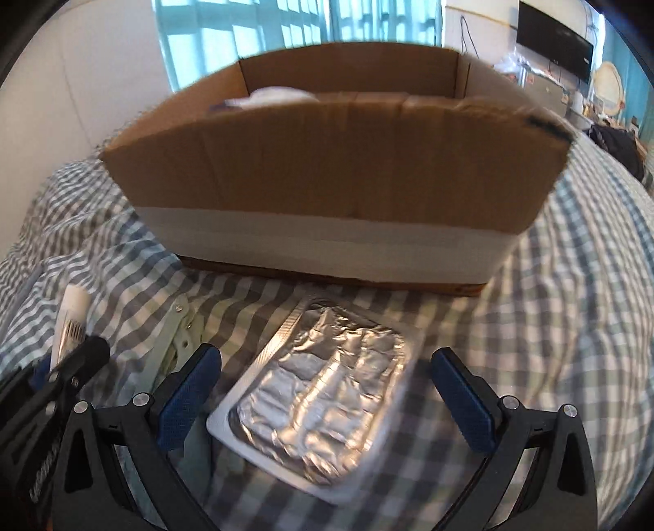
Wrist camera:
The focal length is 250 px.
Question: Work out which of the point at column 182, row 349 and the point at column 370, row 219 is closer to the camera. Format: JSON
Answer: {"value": "point at column 370, row 219"}

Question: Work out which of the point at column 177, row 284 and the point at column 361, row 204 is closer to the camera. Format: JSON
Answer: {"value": "point at column 361, row 204"}

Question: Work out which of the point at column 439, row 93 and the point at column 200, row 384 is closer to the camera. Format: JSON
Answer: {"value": "point at column 200, row 384"}

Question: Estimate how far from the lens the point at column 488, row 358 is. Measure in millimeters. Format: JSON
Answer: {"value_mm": 103}

